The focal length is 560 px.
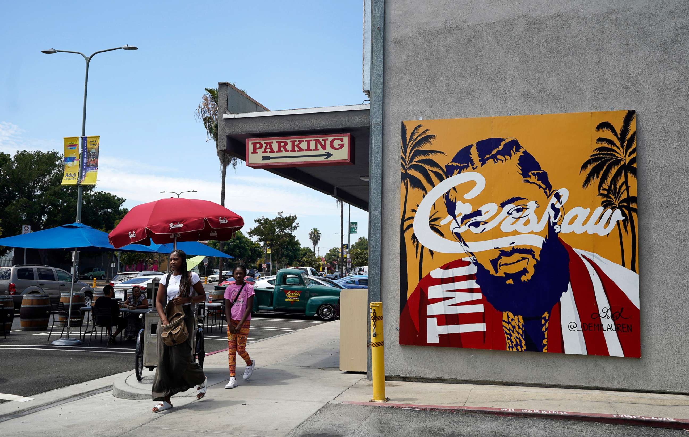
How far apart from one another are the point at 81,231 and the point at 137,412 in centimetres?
678

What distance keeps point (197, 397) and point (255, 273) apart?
66312 mm

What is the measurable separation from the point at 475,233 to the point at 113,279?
2642cm

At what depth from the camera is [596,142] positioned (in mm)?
7746

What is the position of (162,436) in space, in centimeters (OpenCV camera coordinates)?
(-182, 218, 557)

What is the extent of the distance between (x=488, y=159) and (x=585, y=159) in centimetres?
130

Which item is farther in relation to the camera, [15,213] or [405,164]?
[15,213]

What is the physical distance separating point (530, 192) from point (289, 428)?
15.1ft

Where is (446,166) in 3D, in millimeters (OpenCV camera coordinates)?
(1501, -775, 8242)

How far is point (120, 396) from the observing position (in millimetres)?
7566

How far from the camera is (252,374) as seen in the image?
8.95 meters

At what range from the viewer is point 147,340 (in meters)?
8.01

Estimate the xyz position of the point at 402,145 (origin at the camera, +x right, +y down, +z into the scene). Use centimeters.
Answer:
(87, -111, 843)

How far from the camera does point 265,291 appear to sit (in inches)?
810

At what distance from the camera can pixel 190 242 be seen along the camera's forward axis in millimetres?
14359

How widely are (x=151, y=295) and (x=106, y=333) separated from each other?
540cm

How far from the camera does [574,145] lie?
308 inches

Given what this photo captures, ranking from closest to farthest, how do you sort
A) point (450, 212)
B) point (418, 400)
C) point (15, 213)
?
1. point (418, 400)
2. point (450, 212)
3. point (15, 213)

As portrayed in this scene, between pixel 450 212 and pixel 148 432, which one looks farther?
pixel 450 212

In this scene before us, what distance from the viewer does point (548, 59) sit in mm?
7992

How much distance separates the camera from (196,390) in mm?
7738

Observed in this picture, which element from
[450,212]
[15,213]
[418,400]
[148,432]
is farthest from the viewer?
[15,213]
